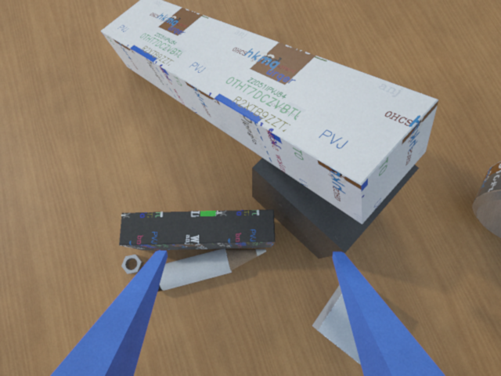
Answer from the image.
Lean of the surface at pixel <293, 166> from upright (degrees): 0
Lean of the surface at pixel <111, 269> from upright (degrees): 90
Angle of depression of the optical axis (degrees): 75
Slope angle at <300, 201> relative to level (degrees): 0
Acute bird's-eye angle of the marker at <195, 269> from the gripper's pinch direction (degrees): 15
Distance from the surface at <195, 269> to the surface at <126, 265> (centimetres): 6
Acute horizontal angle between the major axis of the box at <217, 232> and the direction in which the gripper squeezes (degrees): 2
